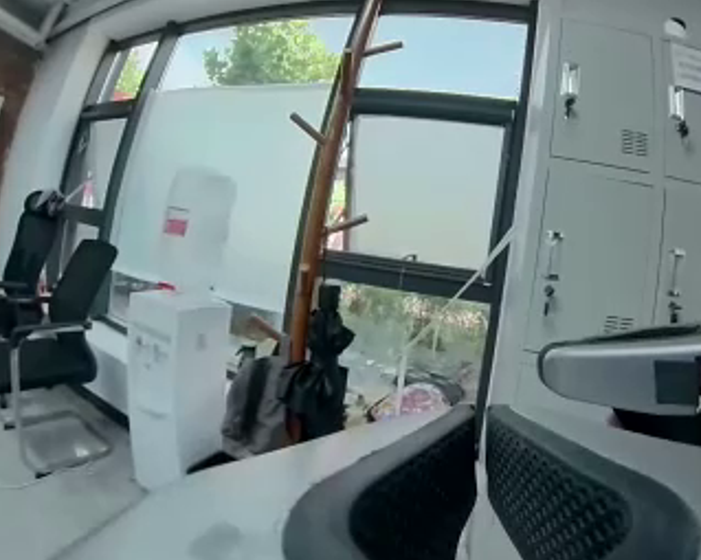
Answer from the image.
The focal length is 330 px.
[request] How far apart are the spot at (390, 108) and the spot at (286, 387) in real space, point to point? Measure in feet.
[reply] 5
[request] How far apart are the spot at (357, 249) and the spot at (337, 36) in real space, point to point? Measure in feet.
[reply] 4
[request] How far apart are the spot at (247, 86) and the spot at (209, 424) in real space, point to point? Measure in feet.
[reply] 6
